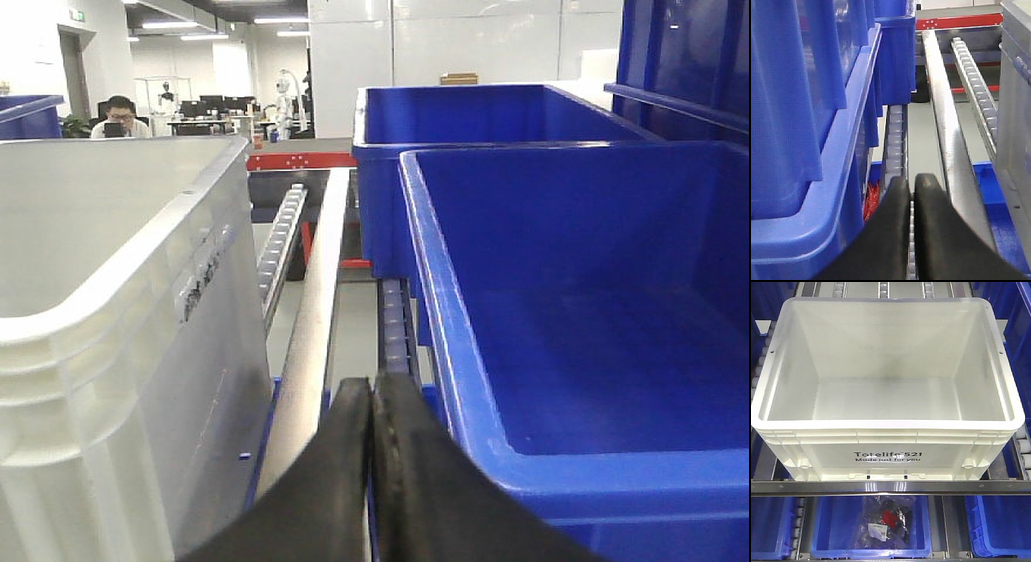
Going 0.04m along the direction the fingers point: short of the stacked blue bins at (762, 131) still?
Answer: Yes
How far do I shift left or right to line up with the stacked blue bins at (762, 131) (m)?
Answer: About 0.073m left.
